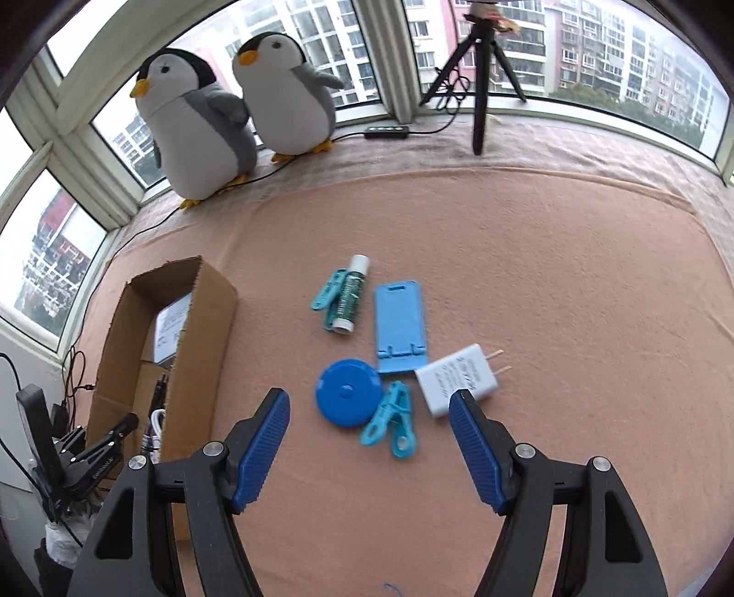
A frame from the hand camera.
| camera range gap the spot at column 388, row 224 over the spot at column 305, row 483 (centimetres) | 9.0 |
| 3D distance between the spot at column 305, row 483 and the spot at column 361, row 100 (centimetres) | 53.9 |
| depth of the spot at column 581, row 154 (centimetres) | 27.1 |
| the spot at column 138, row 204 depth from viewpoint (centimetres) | 52.0 |
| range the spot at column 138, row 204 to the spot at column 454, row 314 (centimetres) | 80.0 |
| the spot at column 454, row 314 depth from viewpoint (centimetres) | 21.7 |
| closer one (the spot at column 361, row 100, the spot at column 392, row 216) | spot at column 392, row 216 |
